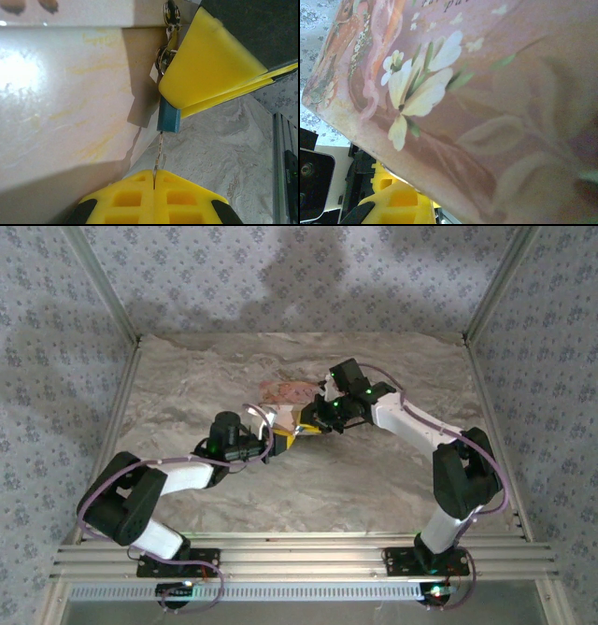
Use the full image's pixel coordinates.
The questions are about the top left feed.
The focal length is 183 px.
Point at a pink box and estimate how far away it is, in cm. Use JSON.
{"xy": [70, 93], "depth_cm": 4.8}
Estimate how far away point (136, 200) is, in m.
0.072
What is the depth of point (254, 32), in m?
0.065
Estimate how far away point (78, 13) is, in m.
0.042
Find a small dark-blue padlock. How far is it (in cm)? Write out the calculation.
Position in the image: (167, 119)
Opposite edges: (159, 113), (180, 116)
Apparent span = sqrt((180 - 159)^2 + (116 - 113)^2) = 21 px
True span ≈ 1.0 cm
Distance from the camera = focal length * true span / apparent span = 183 * 1.0 / 21 = 8.7 cm
